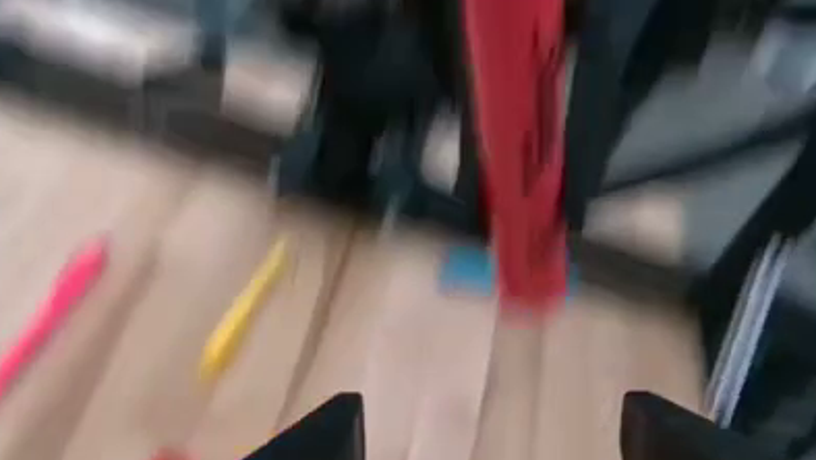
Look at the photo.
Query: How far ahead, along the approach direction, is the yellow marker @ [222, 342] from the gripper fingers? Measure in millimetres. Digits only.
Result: 341
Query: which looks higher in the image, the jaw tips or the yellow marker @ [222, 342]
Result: the yellow marker @ [222, 342]
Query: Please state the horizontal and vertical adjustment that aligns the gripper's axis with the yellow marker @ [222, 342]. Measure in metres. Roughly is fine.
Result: left 0.16 and down 0.13
